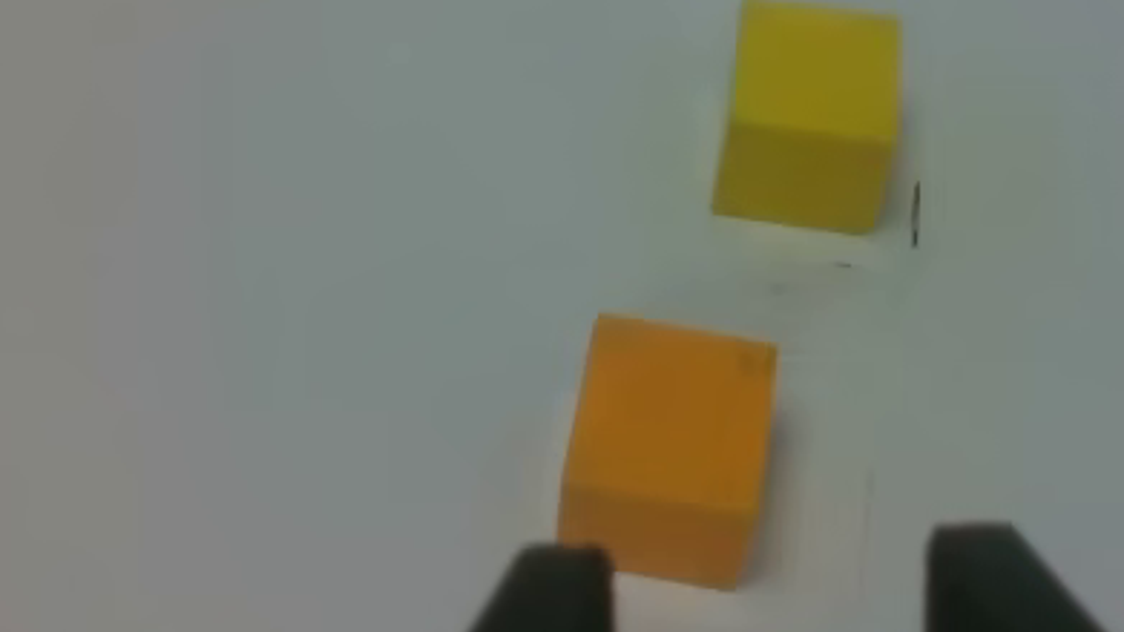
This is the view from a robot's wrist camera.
Tell me how wide the plain orange cube is. Report lengths in inches. Leave out the unit.
1.6
